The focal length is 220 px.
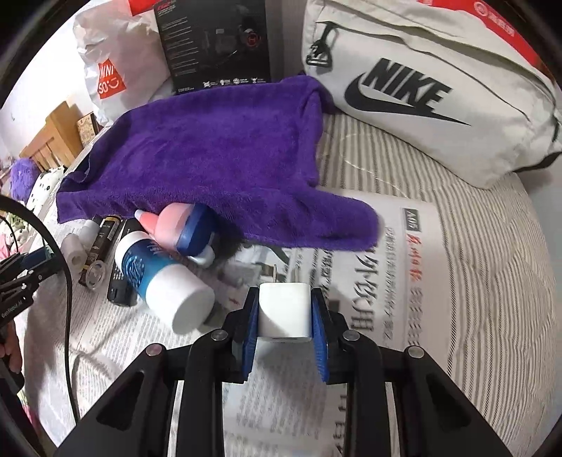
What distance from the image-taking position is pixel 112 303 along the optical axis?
12.3 cm

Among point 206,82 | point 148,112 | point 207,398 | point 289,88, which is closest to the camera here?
point 207,398

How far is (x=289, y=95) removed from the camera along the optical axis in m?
0.23

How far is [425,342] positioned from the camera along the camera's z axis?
0.10 meters

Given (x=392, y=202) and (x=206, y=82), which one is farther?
(x=206, y=82)

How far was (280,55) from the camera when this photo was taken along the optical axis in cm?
29.8

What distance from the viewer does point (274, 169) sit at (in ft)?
0.60

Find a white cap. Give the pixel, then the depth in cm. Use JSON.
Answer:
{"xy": [160, 281], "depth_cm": 10.2}

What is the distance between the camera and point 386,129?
8.45 inches

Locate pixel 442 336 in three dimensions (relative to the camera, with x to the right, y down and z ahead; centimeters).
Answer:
(10.4, 6.4, 10.4)

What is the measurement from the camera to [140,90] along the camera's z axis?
27.6cm

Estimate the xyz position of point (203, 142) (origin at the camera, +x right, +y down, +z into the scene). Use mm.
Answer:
(-95, -111, 219)

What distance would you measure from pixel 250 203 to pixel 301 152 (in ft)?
0.20

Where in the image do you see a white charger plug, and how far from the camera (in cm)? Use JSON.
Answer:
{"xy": [285, 311], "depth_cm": 9.7}

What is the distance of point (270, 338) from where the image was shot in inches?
3.77

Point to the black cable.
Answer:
(69, 299)

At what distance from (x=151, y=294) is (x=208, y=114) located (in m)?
0.26

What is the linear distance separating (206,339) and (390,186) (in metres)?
0.18

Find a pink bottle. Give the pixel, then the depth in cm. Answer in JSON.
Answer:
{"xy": [169, 229], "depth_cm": 12.6}

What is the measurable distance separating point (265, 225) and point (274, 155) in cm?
9.2

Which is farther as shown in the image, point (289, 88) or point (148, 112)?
point (148, 112)
